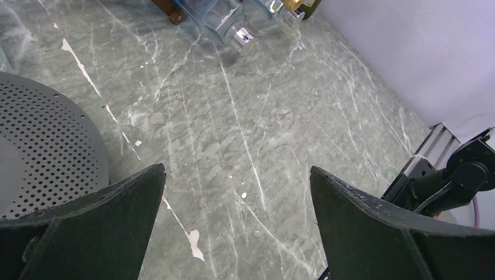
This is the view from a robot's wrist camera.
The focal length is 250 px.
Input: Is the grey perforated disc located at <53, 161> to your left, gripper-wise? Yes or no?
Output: yes
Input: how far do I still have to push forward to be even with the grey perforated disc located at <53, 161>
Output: 0.028m
